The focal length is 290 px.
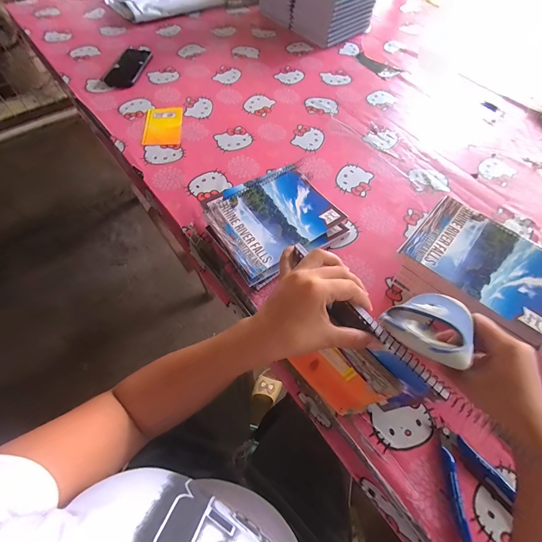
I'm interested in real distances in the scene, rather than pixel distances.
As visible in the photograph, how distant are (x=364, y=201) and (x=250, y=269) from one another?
28.2cm

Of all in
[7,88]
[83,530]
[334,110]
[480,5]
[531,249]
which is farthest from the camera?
[480,5]

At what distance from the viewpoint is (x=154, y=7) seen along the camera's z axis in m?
0.905

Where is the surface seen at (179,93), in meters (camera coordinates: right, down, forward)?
(-0.231, -0.447, 0.731)

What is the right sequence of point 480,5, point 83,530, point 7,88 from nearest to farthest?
point 83,530 → point 7,88 → point 480,5

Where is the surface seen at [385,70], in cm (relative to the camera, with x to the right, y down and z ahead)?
(32.2, -56.4, 81.8)

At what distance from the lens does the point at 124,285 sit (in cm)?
145.9

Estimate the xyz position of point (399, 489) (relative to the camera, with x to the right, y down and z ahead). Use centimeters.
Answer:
(14.9, 25.4, 33.8)

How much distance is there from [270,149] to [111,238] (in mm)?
1211

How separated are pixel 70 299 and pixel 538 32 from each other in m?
2.468

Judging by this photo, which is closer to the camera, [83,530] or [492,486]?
[83,530]

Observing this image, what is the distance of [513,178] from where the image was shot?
2.020ft

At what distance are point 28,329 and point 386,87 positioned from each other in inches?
65.21

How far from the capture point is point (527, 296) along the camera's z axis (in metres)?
0.381

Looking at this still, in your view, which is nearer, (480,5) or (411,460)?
(411,460)

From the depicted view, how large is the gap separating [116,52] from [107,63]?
4.5 centimetres

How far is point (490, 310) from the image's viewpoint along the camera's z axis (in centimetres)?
37.4

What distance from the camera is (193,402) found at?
0.300 metres

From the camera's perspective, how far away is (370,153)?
637mm

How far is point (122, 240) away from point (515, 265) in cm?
159.4

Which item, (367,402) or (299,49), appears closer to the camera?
(367,402)

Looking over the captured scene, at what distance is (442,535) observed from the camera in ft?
1.051

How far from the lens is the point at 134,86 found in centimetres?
71.8
